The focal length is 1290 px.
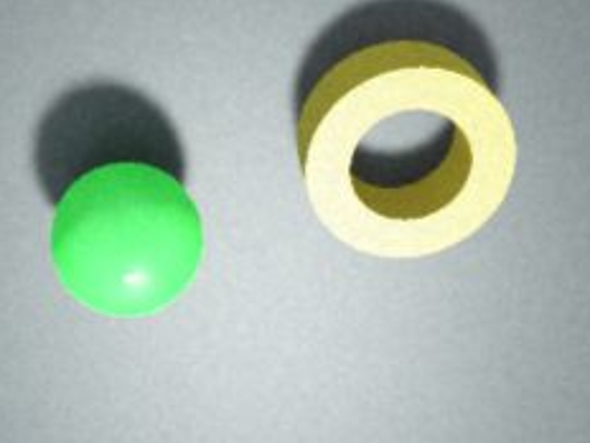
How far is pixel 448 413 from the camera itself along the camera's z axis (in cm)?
39.8

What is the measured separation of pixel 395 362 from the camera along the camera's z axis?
1.270 feet

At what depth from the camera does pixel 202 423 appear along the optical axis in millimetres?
389

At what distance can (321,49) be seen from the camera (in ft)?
1.104

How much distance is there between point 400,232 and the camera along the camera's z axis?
34.4 centimetres

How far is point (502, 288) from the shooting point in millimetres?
379

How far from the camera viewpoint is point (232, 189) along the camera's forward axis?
1.156ft

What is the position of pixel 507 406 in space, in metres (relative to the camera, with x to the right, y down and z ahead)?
(0.064, 0.056, 0.400)

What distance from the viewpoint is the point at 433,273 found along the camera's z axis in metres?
0.374

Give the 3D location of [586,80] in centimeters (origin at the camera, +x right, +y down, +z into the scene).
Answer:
(7.7, -3.7, 35.1)
